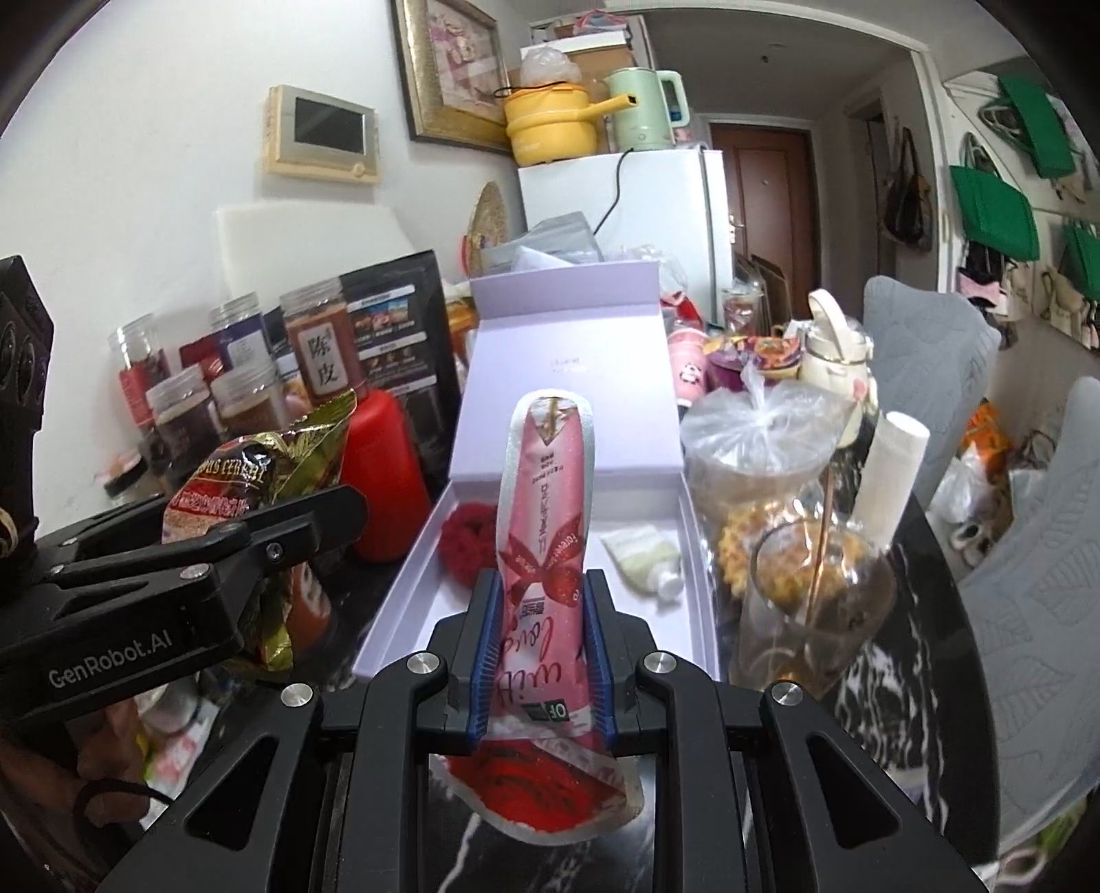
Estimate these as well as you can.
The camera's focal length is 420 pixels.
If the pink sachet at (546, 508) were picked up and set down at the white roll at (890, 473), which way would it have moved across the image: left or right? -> right
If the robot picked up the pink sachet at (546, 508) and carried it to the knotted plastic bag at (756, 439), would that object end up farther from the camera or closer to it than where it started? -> farther
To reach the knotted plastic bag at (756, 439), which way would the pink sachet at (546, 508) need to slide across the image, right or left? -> right
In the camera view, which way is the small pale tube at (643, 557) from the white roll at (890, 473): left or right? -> left
